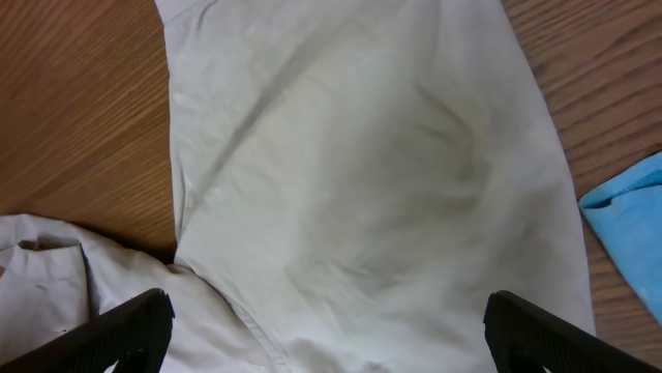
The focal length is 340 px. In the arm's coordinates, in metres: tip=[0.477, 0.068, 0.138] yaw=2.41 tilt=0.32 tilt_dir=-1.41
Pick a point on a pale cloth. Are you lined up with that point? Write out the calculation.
Pale cloth: at (375, 206)
Spot straight below the gripper: (381, 189)
Error right in the image ≈ -0.004 m
Error up in the image ≈ -0.013 m
Image right, in the arm's axes = (cos(yaw), sin(yaw)) = (cos(2.41), sin(2.41)) = (-0.744, 0.668)
Image up, in the arm's axes = (-sin(yaw), cos(yaw)) = (-0.668, -0.744)
Move = error right × image right + error up × image up = -0.004 × (-0.744, 0.668) + (-0.013) × (-0.668, -0.744) = (0.012, 0.007) m
Goal = tip + move = (0.477, 0.068) + (0.012, 0.007) = (0.489, 0.075) m
Distance to move = √(0.012² + 0.007²) = 0.014 m
Lined up (within 0.02 m)? 0.014 < 0.02, so yes
